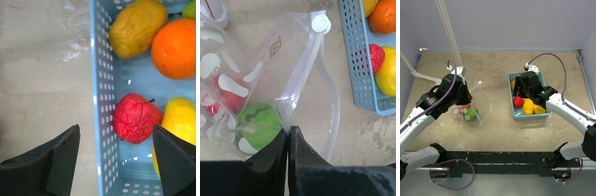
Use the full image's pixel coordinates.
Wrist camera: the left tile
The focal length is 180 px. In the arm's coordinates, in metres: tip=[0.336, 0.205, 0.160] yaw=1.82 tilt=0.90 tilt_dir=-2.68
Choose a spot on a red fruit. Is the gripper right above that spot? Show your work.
Red fruit: pixel (136, 117)
Where the gripper would land: (132, 124)
Error right in the picture: about 0.005 m
Error up in the picture: about 0.009 m
Picture right, in the arm's axes = (cos(yaw), sin(yaw)) = (cos(1.82), sin(1.82)) = (-0.247, 0.969)
Picture up, in the arm's axes = (-sin(yaw), cos(yaw)) = (-0.969, -0.247)
Move = error right * picture right + error up * picture up = 0.005 * (-0.247, 0.969) + 0.009 * (-0.969, -0.247) = (-0.010, 0.003) m
New position = tip + move = (0.336, 0.205) + (-0.010, 0.003) = (0.326, 0.208) m
Distance to move = sqrt((-0.010)^2 + 0.003^2) = 0.010 m
Lined up (within 0.02 m)? 0.010 < 0.02, so yes
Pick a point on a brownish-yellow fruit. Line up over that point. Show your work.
Brownish-yellow fruit: pixel (137, 26)
Where the gripper would land: (132, 124)
Error right in the picture: about 0.008 m
Error up in the picture: about 0.125 m
Picture right, in the arm's axes = (cos(yaw), sin(yaw)) = (cos(1.82), sin(1.82)) = (-0.247, 0.969)
Picture up, in the arm's axes = (-sin(yaw), cos(yaw)) = (-0.969, -0.247)
Move = error right * picture right + error up * picture up = 0.008 * (-0.247, 0.969) + 0.125 * (-0.969, -0.247) = (-0.123, -0.023) m
New position = tip + move = (0.336, 0.205) + (-0.123, -0.023) = (0.213, 0.182) m
Distance to move = sqrt((-0.123)^2 + (-0.023)^2) = 0.125 m
Already lined up (within 0.02 m)? 0.125 >= 0.02, so no
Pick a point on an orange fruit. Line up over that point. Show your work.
Orange fruit: pixel (180, 48)
Where the gripper would land: (132, 124)
Error right in the picture: about 0.058 m
Error up in the picture: about 0.089 m
Picture right, in the arm's axes = (cos(yaw), sin(yaw)) = (cos(1.82), sin(1.82)) = (-0.247, 0.969)
Picture up, in the arm's axes = (-sin(yaw), cos(yaw)) = (-0.969, -0.247)
Move = error right * picture right + error up * picture up = 0.058 * (-0.247, 0.969) + 0.089 * (-0.969, -0.247) = (-0.101, 0.034) m
New position = tip + move = (0.336, 0.205) + (-0.101, 0.034) = (0.235, 0.239) m
Distance to move = sqrt((-0.101)^2 + 0.034^2) = 0.107 m
Already lined up (within 0.02 m)? 0.107 >= 0.02, so no
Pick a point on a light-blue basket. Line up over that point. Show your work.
Light-blue basket: pixel (105, 81)
Where the gripper would land: (132, 124)
Error right in the picture: about -0.036 m
Error up in the picture: about 0.057 m
Picture right, in the arm's axes = (cos(yaw), sin(yaw)) = (cos(1.82), sin(1.82)) = (-0.247, 0.969)
Picture up, in the arm's axes = (-sin(yaw), cos(yaw)) = (-0.969, -0.247)
Move = error right * picture right + error up * picture up = -0.036 * (-0.247, 0.969) + 0.057 * (-0.969, -0.247) = (-0.046, -0.049) m
New position = tip + move = (0.336, 0.205) + (-0.046, -0.049) = (0.290, 0.156) m
Distance to move = sqrt((-0.046)^2 + (-0.049)^2) = 0.067 m
Already lined up (within 0.02 m)? 0.067 >= 0.02, so no
